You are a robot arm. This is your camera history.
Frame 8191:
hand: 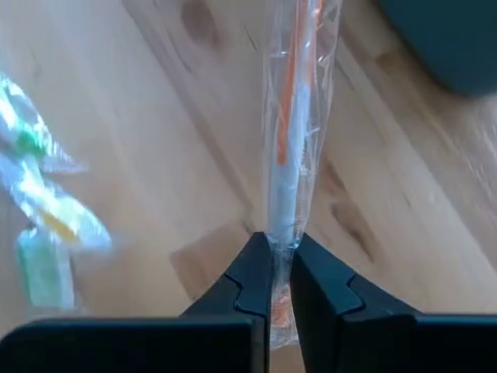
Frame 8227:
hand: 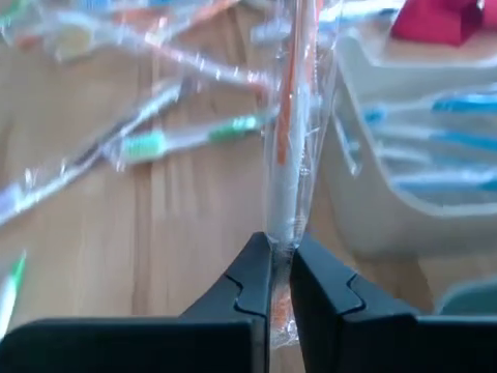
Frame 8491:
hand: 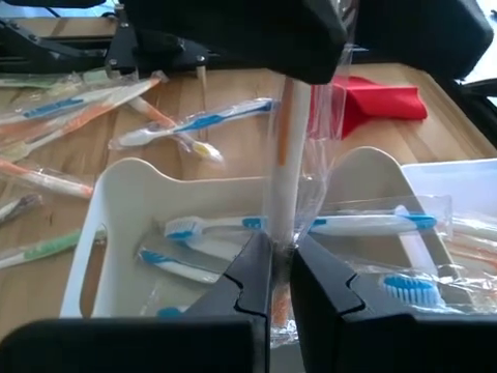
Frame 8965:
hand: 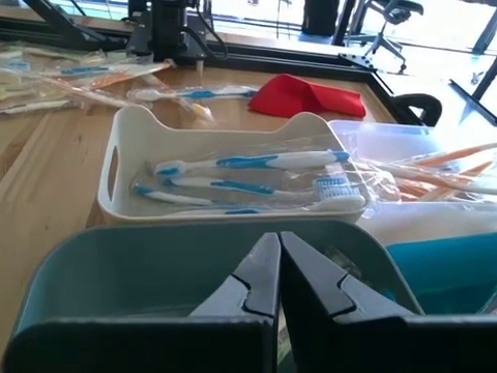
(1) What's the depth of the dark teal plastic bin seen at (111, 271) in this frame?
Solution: ~20.9 cm.
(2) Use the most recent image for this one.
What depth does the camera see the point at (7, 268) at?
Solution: ~25.1 cm.
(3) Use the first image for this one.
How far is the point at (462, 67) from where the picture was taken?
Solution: ~16.3 cm.
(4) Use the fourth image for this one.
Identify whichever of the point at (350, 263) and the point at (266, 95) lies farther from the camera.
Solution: The point at (266, 95).
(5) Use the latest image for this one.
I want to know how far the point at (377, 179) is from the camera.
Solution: ~25.2 cm.
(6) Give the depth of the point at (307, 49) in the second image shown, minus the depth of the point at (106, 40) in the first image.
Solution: -9.1 cm.
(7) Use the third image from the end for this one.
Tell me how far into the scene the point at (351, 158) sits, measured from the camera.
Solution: ~18.1 cm.
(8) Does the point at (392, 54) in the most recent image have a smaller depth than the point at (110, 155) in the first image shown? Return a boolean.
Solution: False
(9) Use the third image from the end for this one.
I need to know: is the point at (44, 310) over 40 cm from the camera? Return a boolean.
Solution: False
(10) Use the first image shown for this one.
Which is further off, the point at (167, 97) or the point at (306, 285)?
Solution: The point at (167, 97).
